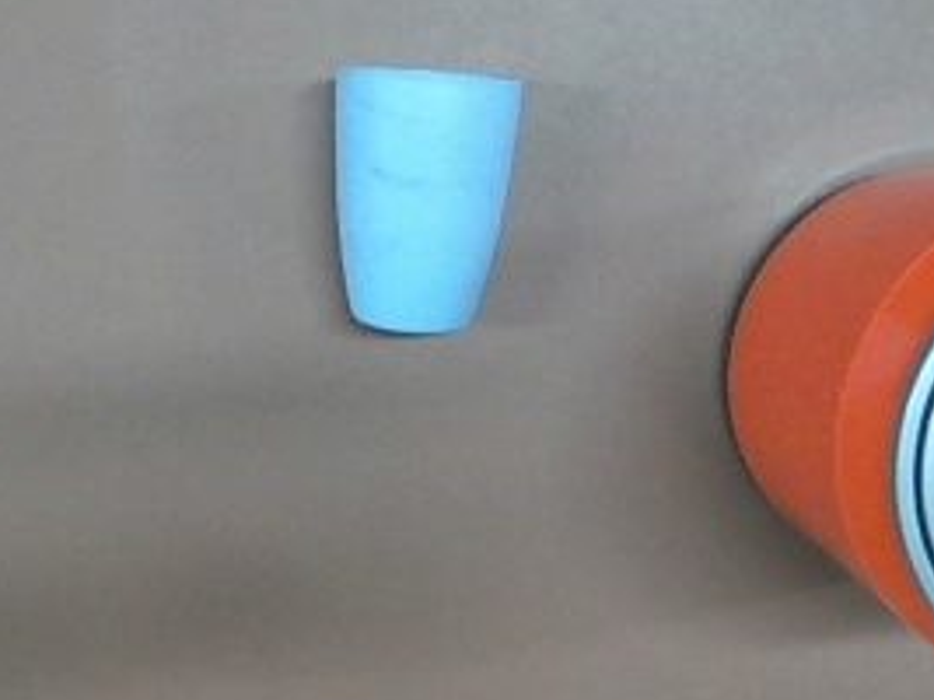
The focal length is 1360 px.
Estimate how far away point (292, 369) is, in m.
0.63
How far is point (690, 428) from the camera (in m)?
0.62
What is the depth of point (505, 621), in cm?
64.7
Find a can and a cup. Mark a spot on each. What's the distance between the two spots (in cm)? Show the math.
Can: pixel (837, 397), depth ≈ 45.9 cm
Cup: pixel (428, 208), depth ≈ 54.7 cm
Offset in the image plane ≈ 15.7 cm
Depth offset = 54.7 - 45.9 = 8.8 cm
Total distance = sqrt(offset in the image plane^2 + depth offset^2) = sqrt(15.7^2 + 8.8^2) = 18.0 cm
